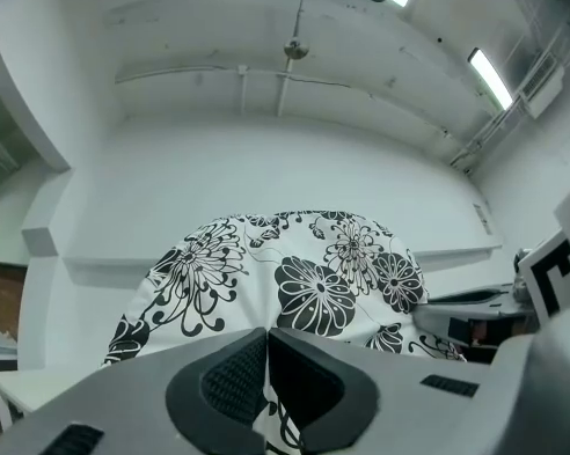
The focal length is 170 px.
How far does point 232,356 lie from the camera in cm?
6.2

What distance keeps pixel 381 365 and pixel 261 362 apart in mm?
64

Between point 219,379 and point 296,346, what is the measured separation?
0.04m

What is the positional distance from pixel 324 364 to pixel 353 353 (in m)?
0.02

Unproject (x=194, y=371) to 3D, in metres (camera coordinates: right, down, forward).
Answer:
(-0.033, 0.054, 0.048)

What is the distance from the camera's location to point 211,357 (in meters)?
0.06

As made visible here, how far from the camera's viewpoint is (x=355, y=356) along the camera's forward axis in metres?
0.06

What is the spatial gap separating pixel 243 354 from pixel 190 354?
25mm

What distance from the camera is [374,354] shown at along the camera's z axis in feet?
0.20

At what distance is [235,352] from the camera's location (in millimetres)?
65

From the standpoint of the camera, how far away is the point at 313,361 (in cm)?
6.1

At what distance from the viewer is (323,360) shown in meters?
0.06

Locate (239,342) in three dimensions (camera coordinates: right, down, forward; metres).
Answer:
(-0.022, 0.057, 0.074)

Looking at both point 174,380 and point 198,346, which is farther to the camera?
point 198,346

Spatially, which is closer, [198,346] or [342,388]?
[342,388]

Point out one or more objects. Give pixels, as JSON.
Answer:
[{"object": "cushion", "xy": [287, 284]}]

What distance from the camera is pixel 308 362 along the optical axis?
6.3 centimetres
